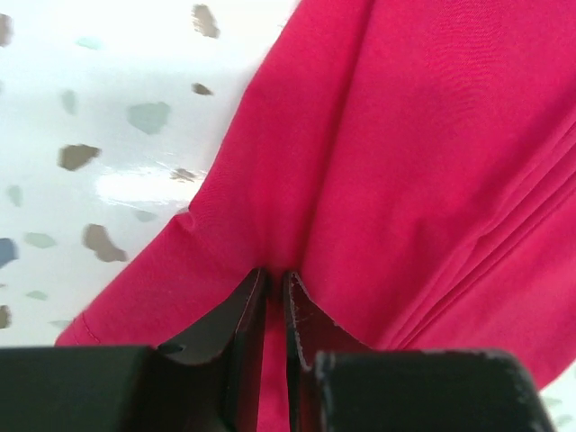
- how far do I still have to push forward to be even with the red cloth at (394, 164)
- About 0.022m.
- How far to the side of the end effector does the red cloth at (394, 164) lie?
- Right: 0.046m.
